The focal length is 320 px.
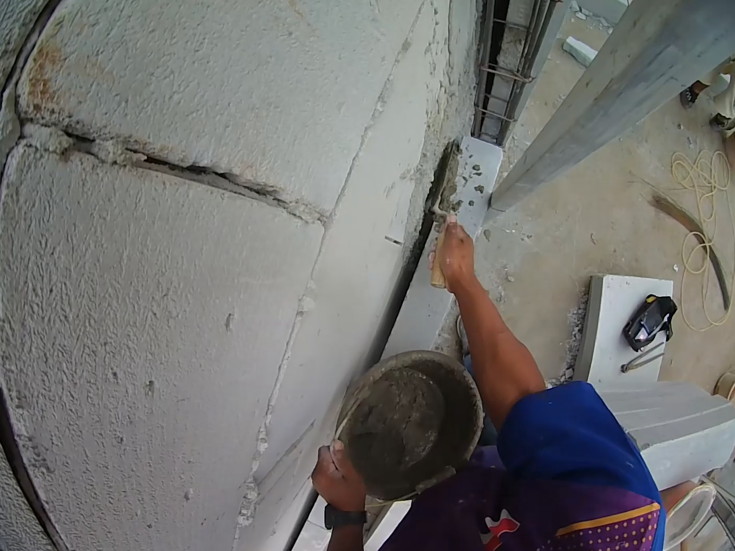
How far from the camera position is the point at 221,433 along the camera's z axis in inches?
6.68

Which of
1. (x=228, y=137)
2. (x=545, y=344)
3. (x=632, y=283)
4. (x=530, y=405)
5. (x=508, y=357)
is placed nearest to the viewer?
(x=228, y=137)

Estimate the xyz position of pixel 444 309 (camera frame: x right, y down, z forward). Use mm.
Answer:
(168, 75, 688)

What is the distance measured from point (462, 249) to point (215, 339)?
0.47 metres

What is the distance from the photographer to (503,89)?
65.8 cm

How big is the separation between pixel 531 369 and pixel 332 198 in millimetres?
364

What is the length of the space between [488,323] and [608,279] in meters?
0.87

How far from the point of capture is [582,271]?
3.764ft

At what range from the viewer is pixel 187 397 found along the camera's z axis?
0.12 metres

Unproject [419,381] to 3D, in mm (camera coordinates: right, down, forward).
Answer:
(108, 220, 639)

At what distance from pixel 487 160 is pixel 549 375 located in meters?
1.03

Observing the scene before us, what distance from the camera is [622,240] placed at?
107.9cm

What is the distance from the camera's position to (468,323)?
19.36 inches

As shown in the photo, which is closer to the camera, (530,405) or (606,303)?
(530,405)

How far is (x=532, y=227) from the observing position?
118.5 centimetres

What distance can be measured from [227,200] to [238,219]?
1.4 centimetres

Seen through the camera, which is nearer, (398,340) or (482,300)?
(482,300)

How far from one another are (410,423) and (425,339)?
188 millimetres

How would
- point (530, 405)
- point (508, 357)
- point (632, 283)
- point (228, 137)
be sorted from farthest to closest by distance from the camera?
point (632, 283) > point (508, 357) > point (530, 405) > point (228, 137)

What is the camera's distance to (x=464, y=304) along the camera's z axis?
19.93 inches

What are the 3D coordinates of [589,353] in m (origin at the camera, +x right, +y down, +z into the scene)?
(0.862, 0.303, 0.999)

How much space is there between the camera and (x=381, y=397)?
0.64 meters

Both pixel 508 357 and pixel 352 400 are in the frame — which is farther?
pixel 352 400
